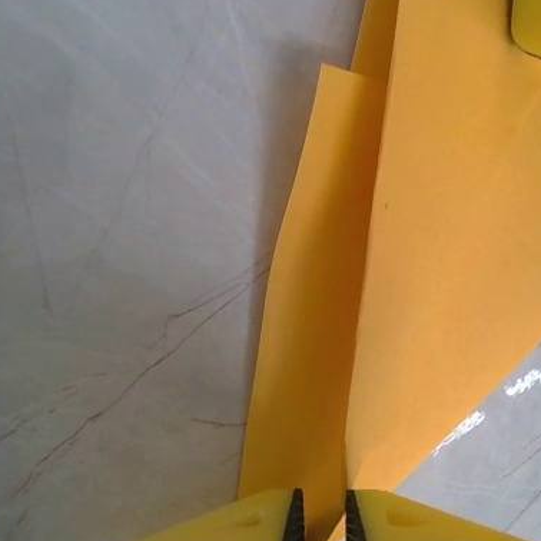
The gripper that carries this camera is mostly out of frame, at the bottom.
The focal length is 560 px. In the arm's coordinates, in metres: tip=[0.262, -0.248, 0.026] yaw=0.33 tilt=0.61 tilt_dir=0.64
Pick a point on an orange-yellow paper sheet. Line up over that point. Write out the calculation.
Orange-yellow paper sheet: pixel (475, 182)
Where the gripper would land: (299, 493)
Gap right in the image ≈ 0.038 m
Gap up in the image ≈ 0.052 m
Image right, in the arm's axes = (cos(yaw), sin(yaw)) = (cos(0.33), sin(0.33)) = (0.946, 0.324)
Image up, in the arm's axes = (-sin(yaw), cos(yaw)) = (-0.324, 0.946)
Move = gap right × image right + gap up × image up = 0.038 × (0.946, 0.324) + 0.052 × (-0.324, 0.946) = (0.019, 0.062) m
Goal = tip + move = (0.262, -0.248) + (0.019, 0.062) = (0.281, -0.186) m
Length of the move = √(0.019² + 0.062²) = 0.065 m
Lined up already (within 0.02 m)? 0.065 ≥ 0.02, so no
